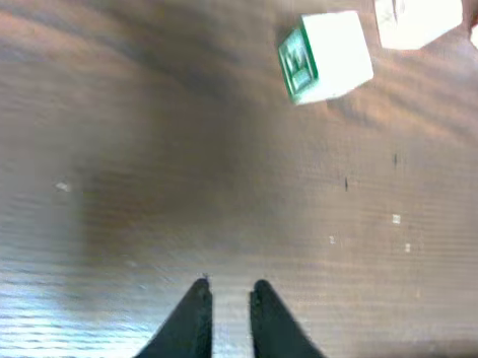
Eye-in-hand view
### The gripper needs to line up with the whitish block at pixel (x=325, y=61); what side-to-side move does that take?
right: 4.3 cm

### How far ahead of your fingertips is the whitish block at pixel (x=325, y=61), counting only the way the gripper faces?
about 8.7 cm

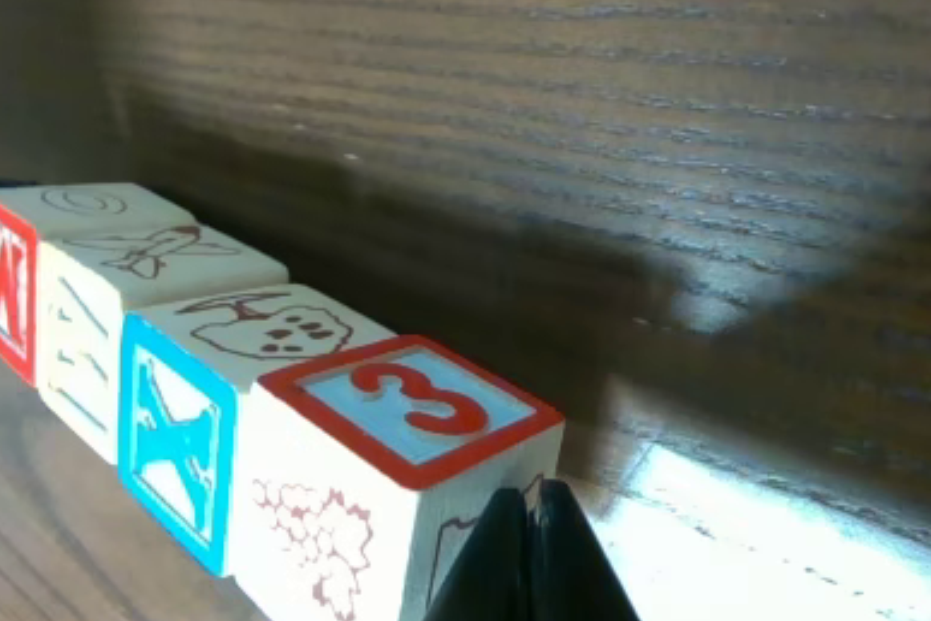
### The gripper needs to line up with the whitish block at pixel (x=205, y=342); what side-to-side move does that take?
left: 4.4 cm

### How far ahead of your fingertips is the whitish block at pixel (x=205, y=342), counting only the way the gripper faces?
about 2.5 cm

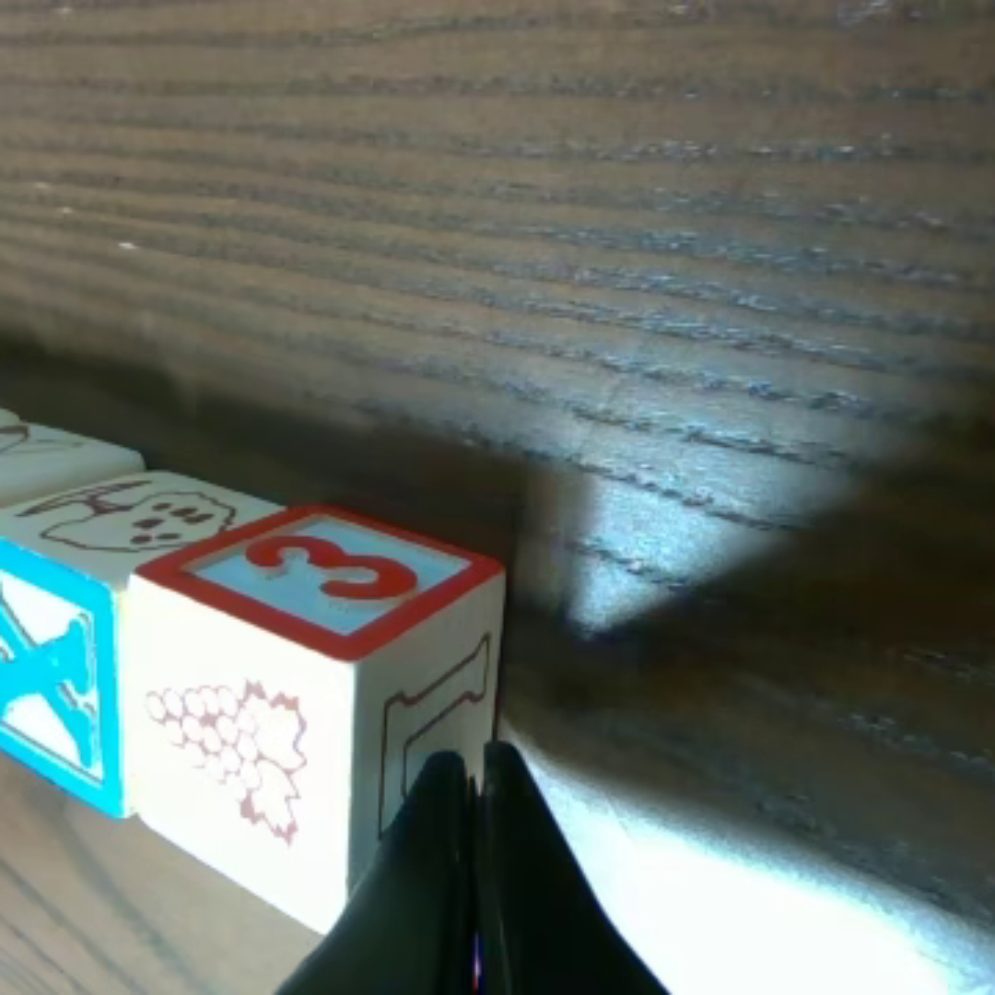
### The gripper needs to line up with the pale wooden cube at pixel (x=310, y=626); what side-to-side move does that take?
left: 1.3 cm

